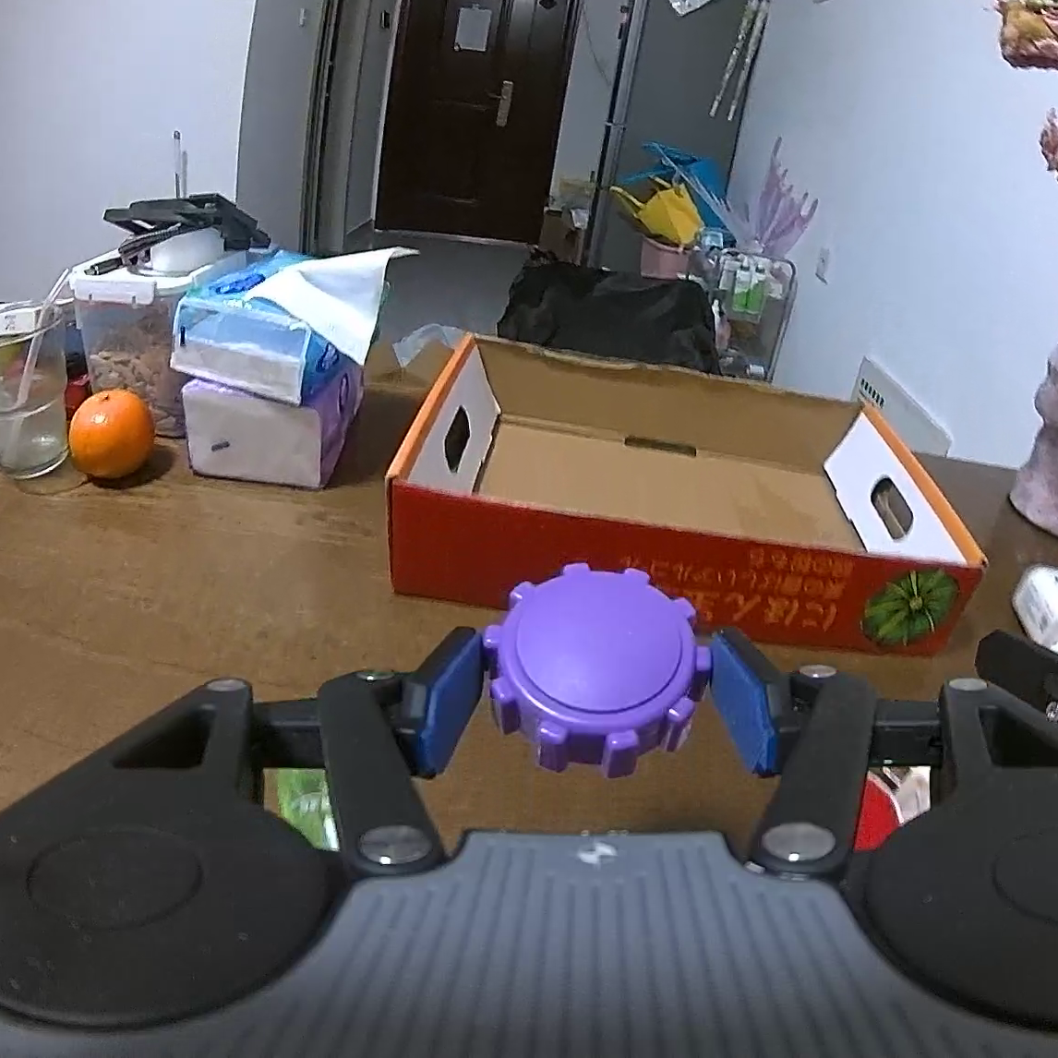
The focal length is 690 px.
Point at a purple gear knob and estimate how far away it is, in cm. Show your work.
Location: (593, 674)
Edges: (490, 659), (701, 681)
Apparent size = √((701 − 490)² + (681 − 659)²) = 212 px
Physical size ≈ 4.5 cm
Distance from the camera = focal length × physical size ÷ apparent size = 690 × 4.5 ÷ 212 = 14.6 cm
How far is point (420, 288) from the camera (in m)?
3.283
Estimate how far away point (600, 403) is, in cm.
53.3
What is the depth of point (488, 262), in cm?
387.2
